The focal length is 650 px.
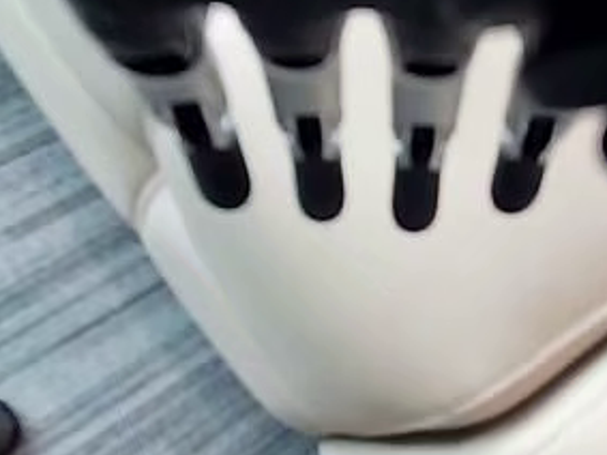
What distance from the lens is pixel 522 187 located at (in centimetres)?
17.2

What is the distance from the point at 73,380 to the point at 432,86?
1.650 feet

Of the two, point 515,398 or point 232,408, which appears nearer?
point 515,398

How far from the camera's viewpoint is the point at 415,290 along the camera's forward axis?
10.05 inches

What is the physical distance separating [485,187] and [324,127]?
0.142m

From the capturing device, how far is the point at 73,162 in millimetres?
608

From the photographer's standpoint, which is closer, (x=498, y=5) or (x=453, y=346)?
(x=498, y=5)

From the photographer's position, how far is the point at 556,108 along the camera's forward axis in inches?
2.73

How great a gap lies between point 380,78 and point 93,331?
396mm

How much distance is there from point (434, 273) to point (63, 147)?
44.3cm

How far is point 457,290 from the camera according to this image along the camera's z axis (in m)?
0.254

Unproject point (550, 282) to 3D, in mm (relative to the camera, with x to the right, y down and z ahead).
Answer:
(104, 22, 261)

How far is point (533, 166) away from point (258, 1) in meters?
0.113

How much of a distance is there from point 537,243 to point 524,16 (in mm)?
216

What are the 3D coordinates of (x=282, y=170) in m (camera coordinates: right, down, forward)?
(-0.008, -0.021, 0.260)

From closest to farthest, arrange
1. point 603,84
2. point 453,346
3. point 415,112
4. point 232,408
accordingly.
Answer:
point 603,84
point 415,112
point 453,346
point 232,408

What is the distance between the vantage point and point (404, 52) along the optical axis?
97 millimetres

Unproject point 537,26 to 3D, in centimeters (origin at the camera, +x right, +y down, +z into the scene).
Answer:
(2.2, -1.9, 6.2)

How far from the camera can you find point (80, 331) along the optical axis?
56.9 cm

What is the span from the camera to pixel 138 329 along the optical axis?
57.9 centimetres

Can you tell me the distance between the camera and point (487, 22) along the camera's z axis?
67 mm

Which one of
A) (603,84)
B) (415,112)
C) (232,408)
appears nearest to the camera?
(603,84)
